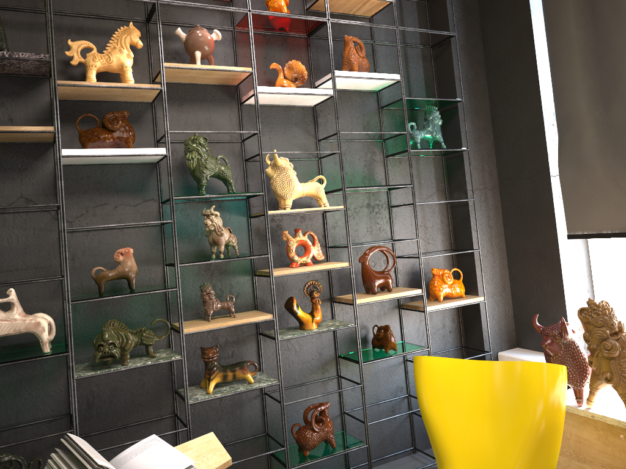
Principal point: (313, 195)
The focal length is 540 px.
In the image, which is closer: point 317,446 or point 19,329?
point 19,329

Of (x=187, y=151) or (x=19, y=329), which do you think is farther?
(x=187, y=151)

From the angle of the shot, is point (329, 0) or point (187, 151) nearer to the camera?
point (187, 151)

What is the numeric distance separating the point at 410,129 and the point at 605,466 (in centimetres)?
223

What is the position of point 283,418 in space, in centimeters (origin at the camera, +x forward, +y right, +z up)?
(284, -16, -117)

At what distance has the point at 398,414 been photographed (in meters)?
3.16

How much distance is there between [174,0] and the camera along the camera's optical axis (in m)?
3.08

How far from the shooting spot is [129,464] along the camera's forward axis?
2228 mm

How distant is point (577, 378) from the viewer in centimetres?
263

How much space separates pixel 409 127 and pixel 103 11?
6.41 feet

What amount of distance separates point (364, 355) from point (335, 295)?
0.39m

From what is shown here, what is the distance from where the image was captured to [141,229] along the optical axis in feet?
9.43

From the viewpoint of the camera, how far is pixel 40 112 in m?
2.71

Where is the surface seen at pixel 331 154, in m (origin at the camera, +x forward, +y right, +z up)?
(3.24, 0.11, 0.24)

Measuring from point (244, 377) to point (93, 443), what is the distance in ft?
2.60

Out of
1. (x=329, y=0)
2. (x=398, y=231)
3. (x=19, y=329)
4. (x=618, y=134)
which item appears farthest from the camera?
(x=398, y=231)

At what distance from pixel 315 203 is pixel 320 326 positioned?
0.75 m

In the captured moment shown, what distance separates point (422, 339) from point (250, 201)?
1511 mm

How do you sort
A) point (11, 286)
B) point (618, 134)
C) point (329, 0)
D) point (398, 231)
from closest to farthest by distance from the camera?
point (11, 286) → point (618, 134) → point (329, 0) → point (398, 231)

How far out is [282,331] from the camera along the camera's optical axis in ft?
10.0

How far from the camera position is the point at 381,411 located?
3428 millimetres

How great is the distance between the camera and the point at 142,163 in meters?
2.91

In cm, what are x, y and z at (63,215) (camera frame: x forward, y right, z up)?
(246, -114, -9)
